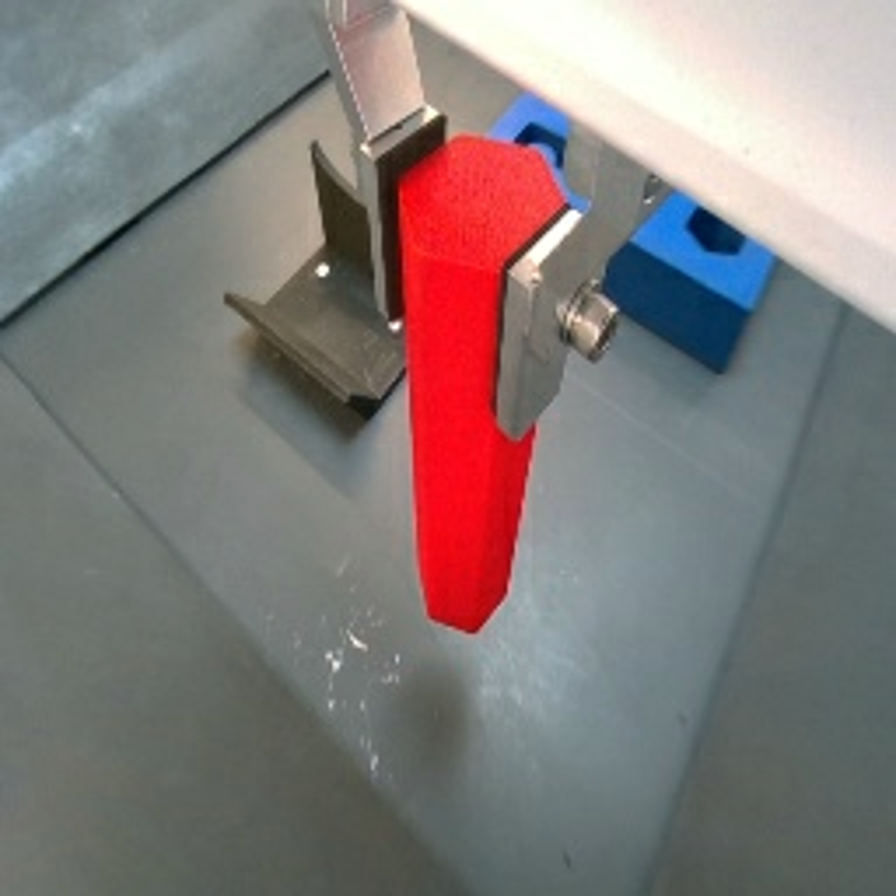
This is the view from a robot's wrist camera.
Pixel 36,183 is 0.042 m above the table.
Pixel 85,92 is 0.062 m above the table.
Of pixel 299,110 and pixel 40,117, pixel 299,110 is lower.
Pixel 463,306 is 0.224 m above the table.
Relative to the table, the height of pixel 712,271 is 0.049 m.
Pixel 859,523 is 0.023 m above the table.
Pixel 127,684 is 0.039 m above the table.
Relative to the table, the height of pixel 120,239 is 0.000 m.
